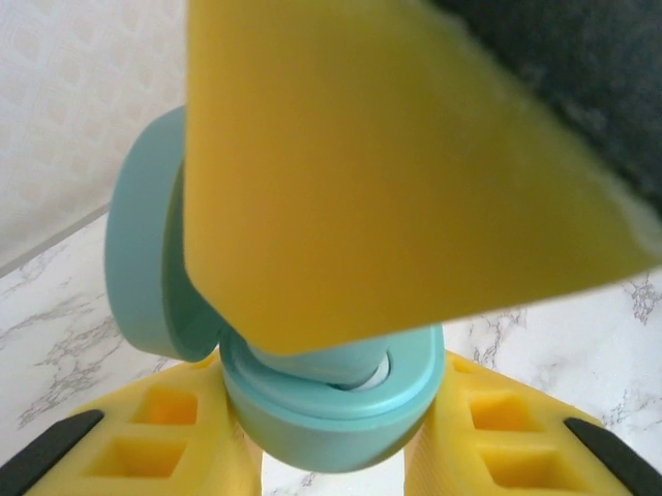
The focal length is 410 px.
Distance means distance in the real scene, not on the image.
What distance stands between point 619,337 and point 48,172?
64.1 centimetres

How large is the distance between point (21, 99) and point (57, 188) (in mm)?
109

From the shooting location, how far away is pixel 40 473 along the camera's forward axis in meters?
0.05

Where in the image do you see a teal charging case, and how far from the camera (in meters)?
(336,404), 0.059 meters

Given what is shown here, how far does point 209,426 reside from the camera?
6.1cm

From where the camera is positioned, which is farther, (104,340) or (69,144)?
(69,144)

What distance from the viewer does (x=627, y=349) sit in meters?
0.38

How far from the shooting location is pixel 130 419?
0.203 ft

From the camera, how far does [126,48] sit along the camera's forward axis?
1.639ft

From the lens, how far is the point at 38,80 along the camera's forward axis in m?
0.42

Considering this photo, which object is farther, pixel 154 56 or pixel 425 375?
pixel 154 56

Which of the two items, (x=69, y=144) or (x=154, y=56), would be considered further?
(x=154, y=56)

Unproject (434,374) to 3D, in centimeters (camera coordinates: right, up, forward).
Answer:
(1.8, -2.1, 6.8)

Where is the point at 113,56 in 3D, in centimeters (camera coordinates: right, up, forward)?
(-26.1, 23.3, 48.8)

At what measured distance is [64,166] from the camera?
485 millimetres

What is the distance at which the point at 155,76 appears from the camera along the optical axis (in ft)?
1.81

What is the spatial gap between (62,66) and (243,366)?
1.688 feet

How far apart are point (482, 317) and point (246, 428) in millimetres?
380
